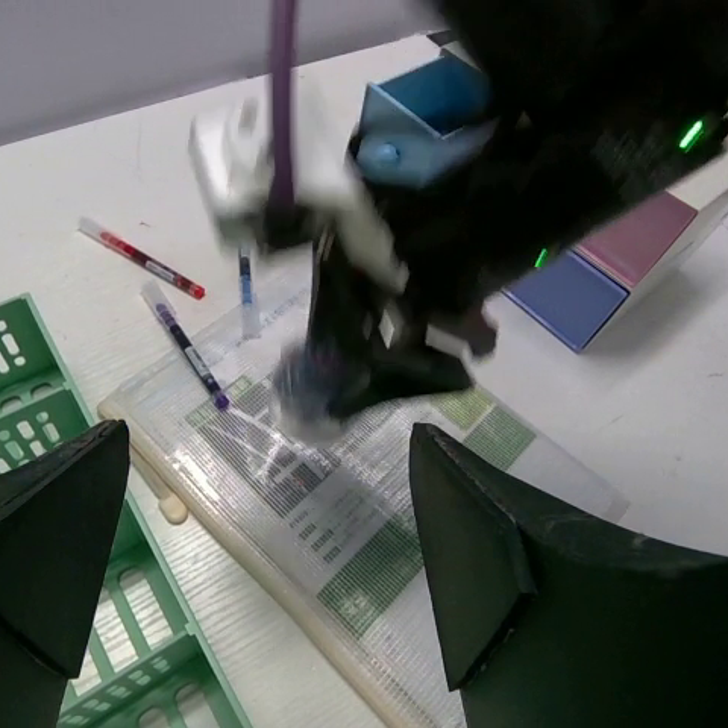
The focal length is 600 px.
How far forward must the end effector still travel before its fingertips draw level with the blue pen at (152, 291) (millimetres)? 291
left or right of the jaws: the blue pen at (152, 291) left
